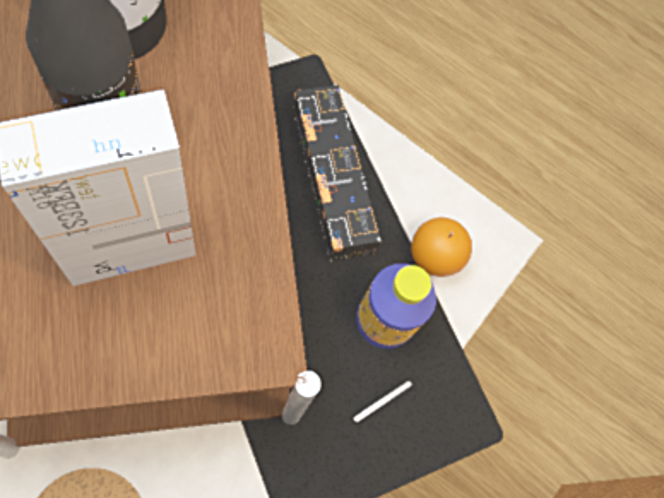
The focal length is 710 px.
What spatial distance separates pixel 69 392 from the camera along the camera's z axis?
1.579 feet

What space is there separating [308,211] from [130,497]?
31.7 cm

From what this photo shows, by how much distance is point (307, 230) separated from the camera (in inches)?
28.62

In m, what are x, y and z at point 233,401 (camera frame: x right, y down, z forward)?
(-0.090, 0.138, 0.649)

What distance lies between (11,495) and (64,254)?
282mm

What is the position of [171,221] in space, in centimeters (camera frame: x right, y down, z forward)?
(-10.4, -1.8, 45.4)

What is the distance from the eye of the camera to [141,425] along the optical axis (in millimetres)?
632

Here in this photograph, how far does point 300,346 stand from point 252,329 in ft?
0.12

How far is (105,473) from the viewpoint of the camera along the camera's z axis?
621mm

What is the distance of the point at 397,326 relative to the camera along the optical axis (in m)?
0.62

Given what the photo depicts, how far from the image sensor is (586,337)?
4.717 ft

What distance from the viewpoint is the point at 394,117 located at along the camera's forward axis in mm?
1562

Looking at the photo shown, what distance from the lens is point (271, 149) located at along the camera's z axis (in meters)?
0.56

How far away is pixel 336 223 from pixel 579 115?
1.12 m

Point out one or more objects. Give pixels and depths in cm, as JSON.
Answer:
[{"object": "box", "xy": [334, 173], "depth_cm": 71.1}]
